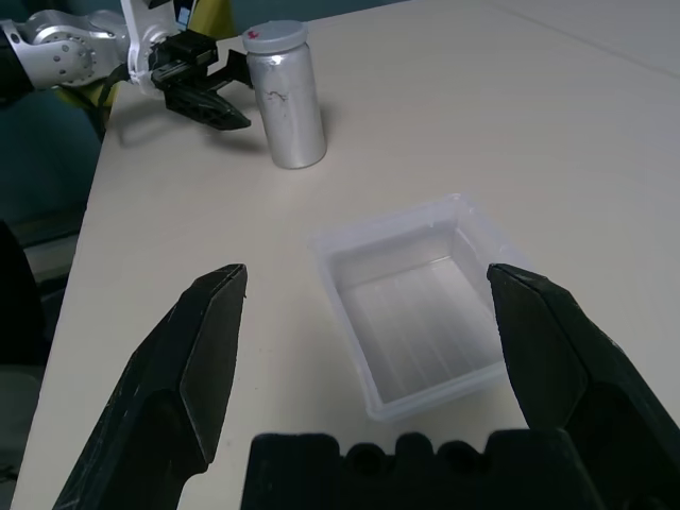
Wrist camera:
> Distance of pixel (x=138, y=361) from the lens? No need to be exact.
8 cm from the camera.
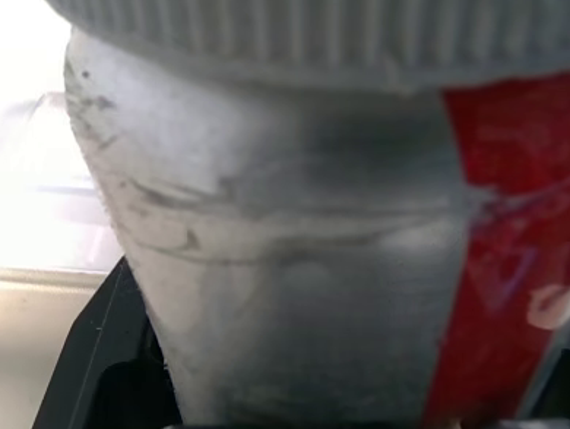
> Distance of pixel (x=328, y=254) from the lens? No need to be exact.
5 cm from the camera.
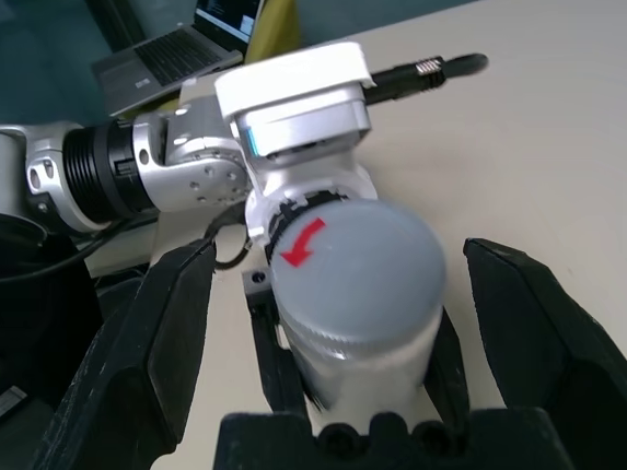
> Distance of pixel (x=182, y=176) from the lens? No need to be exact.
26 cm from the camera.
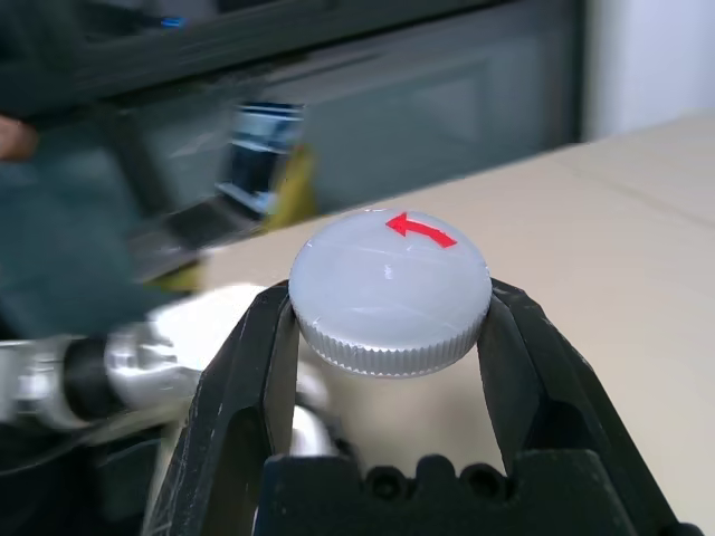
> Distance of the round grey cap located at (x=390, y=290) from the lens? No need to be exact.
11 cm from the camera.
